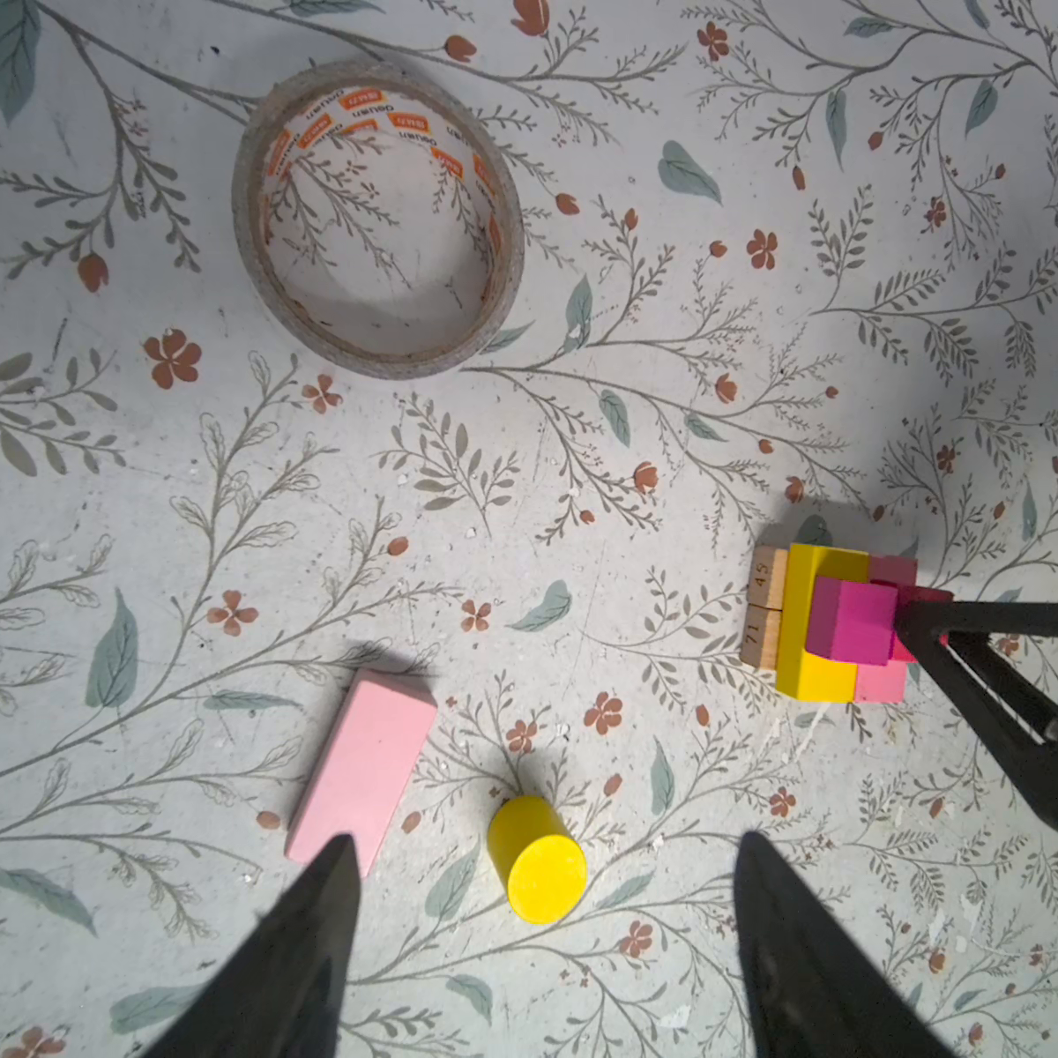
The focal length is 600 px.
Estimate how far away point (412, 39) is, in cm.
21.1
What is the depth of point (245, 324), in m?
0.198
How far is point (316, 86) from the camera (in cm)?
18.0
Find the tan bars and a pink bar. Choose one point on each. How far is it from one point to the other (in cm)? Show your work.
Tan bars: at (765, 609), depth ≈ 25.8 cm
Pink bar: at (361, 770), depth ≈ 20.3 cm
Offset across the image ≈ 16.4 cm
Depth offset = 25.8 - 20.3 = 5.5 cm
Distance = sqrt(offset across the image^2 + depth offset^2) = sqrt(16.4^2 + 5.5^2) = 17.3 cm
